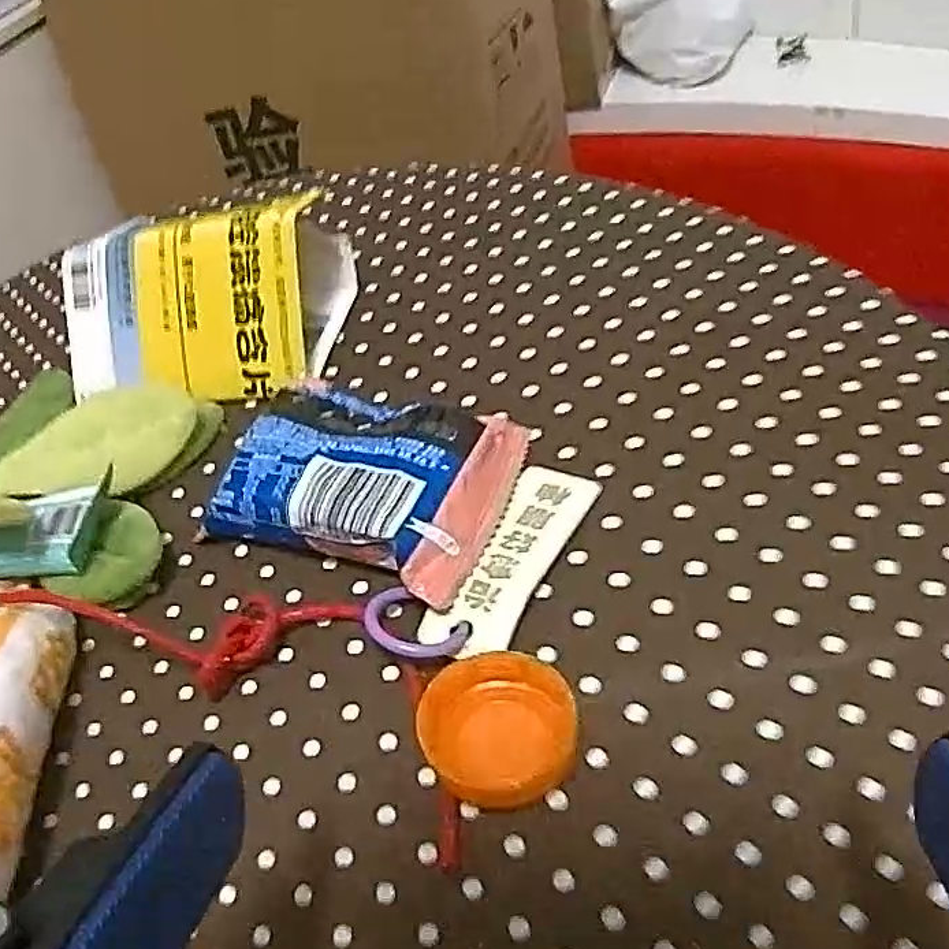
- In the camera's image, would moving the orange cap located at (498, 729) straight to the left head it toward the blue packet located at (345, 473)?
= yes
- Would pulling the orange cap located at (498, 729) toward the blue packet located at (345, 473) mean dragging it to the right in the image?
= no
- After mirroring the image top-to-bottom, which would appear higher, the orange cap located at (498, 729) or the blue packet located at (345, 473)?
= the orange cap
